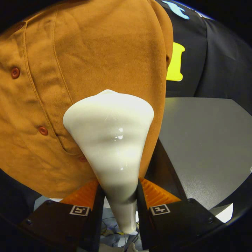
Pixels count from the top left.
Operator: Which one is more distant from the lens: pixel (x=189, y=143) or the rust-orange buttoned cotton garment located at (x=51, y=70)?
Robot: pixel (x=189, y=143)
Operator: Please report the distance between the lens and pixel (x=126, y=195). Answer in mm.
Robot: 104 millimetres
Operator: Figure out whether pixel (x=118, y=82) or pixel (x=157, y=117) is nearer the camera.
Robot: pixel (x=118, y=82)
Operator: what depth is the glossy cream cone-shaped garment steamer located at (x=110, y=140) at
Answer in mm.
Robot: 112 millimetres
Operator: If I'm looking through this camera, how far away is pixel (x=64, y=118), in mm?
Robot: 121 millimetres
